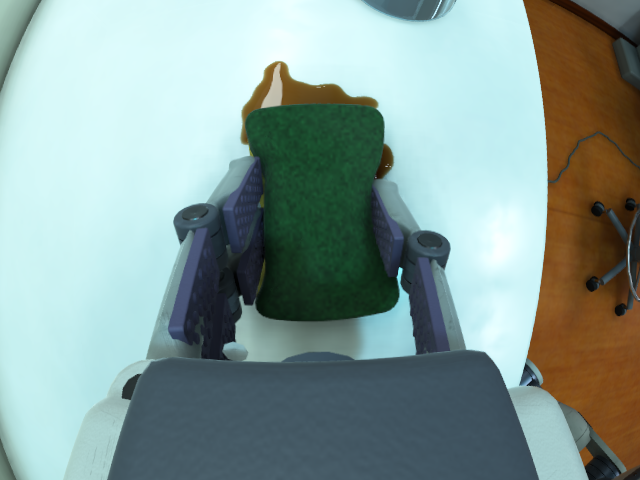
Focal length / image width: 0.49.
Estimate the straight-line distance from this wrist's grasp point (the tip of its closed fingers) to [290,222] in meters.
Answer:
0.01

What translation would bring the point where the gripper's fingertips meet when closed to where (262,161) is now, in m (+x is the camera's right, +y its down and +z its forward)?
(-0.024, -0.025, 0.003)

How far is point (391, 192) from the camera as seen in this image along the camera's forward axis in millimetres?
130

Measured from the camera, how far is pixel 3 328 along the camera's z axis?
0.16 meters

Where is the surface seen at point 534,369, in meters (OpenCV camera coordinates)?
(0.488, 0.295, 0.556)

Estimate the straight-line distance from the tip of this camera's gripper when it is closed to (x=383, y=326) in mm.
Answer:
73

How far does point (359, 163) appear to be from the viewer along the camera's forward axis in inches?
5.21

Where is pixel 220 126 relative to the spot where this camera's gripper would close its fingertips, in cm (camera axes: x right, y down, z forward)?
(-5.5, -5.4, 3.1)

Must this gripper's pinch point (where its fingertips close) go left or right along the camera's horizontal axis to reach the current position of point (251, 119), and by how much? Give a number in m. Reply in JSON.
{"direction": "left", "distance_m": 0.029}

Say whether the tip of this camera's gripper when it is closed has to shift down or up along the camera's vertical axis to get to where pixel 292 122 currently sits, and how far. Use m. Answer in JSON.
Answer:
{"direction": "up", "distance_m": 0.042}

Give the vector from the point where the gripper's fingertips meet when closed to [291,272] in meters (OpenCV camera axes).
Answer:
(-0.010, 0.023, -0.001)

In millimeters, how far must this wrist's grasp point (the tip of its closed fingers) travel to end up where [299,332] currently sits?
67

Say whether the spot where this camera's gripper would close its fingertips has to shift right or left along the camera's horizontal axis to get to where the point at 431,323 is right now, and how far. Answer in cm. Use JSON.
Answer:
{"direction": "right", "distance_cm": 2.9}

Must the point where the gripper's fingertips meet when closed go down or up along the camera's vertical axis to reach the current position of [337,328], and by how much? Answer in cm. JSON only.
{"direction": "down", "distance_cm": 5.7}

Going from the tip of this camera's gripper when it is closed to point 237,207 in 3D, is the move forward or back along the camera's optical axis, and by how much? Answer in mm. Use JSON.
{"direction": "back", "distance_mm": 34}

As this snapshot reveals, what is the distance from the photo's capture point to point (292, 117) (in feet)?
0.43

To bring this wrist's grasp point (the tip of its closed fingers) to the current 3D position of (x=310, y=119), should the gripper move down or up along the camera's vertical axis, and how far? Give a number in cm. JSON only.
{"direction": "up", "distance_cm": 4.4}

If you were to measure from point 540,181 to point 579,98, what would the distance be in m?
1.47

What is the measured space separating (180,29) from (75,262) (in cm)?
17.1

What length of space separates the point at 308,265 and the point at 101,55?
217 millimetres
